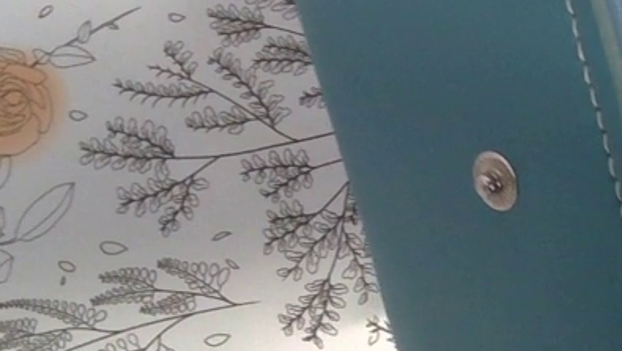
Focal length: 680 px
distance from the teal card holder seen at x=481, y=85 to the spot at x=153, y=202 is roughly 11.5 cm
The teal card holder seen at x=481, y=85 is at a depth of 9.8 cm.
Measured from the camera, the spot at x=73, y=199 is 19.2 cm away.
